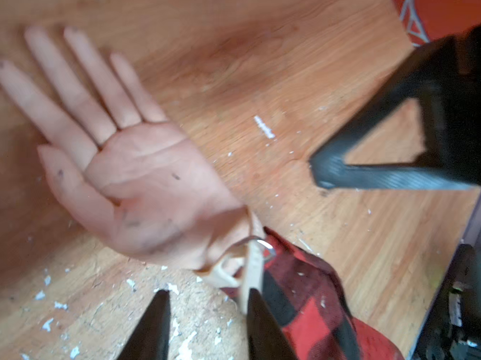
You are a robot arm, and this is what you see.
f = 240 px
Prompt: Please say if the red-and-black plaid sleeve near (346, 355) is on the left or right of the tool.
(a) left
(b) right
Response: b

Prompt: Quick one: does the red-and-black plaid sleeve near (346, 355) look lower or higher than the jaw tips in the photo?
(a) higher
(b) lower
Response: b

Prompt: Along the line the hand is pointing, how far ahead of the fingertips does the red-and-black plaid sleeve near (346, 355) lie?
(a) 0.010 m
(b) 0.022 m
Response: b

